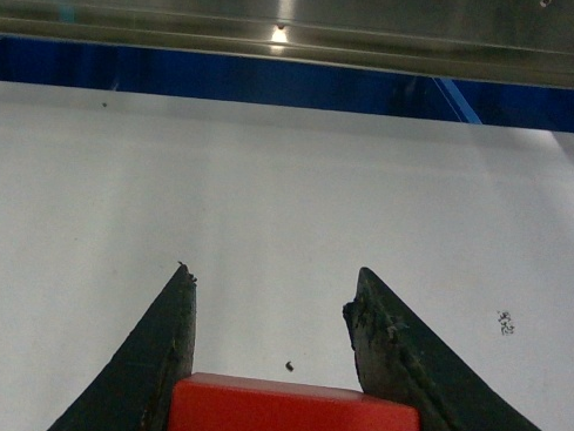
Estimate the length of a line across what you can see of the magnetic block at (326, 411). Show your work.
Actual span ≈ 3.5 cm
Endpoints: (170, 411), (417, 411)
Apparent span = 417 − 170 = 247 px
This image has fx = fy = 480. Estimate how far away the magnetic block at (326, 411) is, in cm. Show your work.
Depth = focal length × actual span ÷ apparent span = 480 × 3.5 ÷ 247 = 6.8 cm
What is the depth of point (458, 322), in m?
0.341
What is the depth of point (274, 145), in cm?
45.8
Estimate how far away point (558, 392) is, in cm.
31.0
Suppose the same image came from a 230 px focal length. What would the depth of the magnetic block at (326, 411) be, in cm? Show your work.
Depth = focal length × actual span ÷ apparent span = 230 × 3.5 ÷ 247 = 3.3 cm
